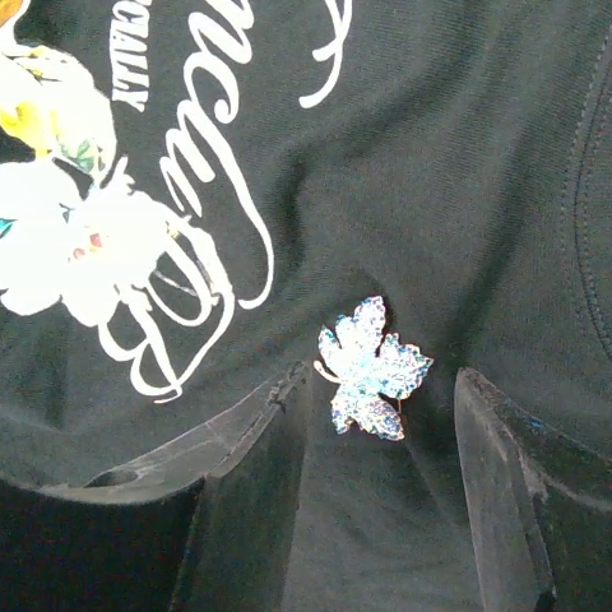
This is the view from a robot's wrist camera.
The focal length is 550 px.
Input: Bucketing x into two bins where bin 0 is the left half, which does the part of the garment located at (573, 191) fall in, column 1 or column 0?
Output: column 1
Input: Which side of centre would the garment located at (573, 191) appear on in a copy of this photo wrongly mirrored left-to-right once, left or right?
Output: left
